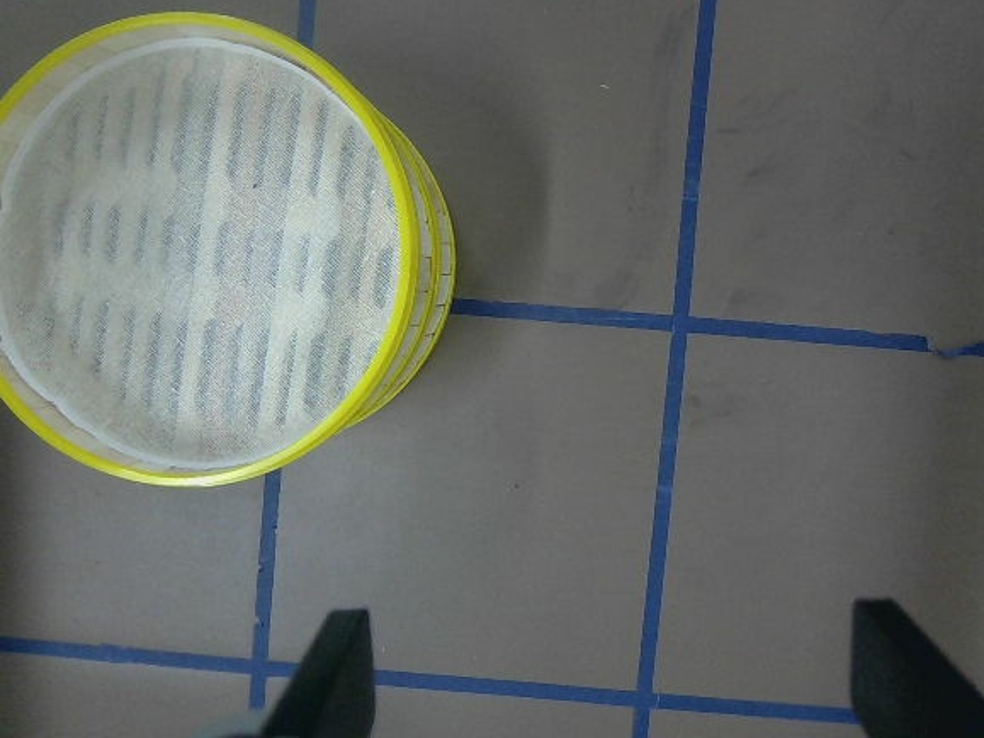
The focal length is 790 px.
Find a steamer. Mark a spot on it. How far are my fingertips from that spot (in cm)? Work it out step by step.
Where the fingertips would meet: pixel (607, 620), depth ≈ 16.0 cm
Steamer: pixel (206, 247), depth ≈ 39.7 cm
Ahead = object depth - fingertip depth = 39.7 - 16.0 = 23.7 cm
Right of the fingertips ≈ -18.7 cm
Down from the fingertips ≈ -9.9 cm
Distance = sqrt(ahead^2 + right^2 + down^2) = sqrt(23.7^2 + (-18.7)^2 + (-9.9)^2) = 31.8 cm
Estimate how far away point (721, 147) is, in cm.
47.8
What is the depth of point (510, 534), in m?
0.492
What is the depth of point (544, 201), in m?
0.480
